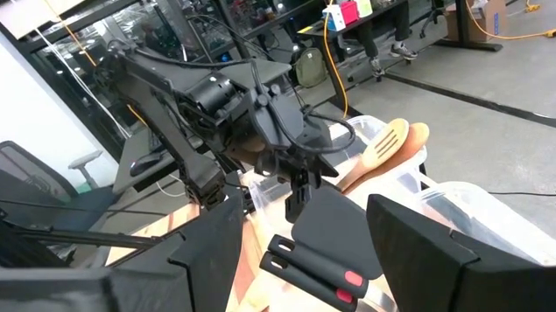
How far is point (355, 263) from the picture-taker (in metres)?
0.323

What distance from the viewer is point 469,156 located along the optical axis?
1.706 meters

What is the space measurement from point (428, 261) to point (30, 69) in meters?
3.655

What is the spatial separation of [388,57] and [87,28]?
3339 millimetres

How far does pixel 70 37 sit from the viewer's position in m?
2.929

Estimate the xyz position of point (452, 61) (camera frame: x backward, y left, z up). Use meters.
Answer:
(-2.781, -1.743, 0.946)

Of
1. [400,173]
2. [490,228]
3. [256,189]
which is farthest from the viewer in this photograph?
[256,189]

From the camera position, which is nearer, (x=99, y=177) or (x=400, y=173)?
(x=400, y=173)

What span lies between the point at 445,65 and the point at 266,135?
3.122m

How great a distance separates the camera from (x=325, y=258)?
1.060 feet

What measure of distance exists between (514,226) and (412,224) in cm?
26.4

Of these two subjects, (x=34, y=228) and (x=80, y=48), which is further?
(x=80, y=48)

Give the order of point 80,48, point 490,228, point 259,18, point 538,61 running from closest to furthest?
point 490,228 < point 538,61 < point 80,48 < point 259,18

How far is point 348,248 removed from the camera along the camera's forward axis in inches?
12.79

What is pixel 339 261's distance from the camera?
32.3 cm

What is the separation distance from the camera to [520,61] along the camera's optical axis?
7.526 ft

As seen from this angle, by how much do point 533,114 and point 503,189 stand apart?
0.712m

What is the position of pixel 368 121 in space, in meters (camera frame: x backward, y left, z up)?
(-0.521, -0.167, 0.065)

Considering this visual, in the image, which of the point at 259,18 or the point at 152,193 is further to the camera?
the point at 259,18

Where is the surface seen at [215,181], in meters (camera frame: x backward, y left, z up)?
(-0.634, 0.138, -0.057)

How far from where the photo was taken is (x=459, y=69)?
102.24 inches

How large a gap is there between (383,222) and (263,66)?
130.5 centimetres

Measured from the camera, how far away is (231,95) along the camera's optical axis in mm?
382
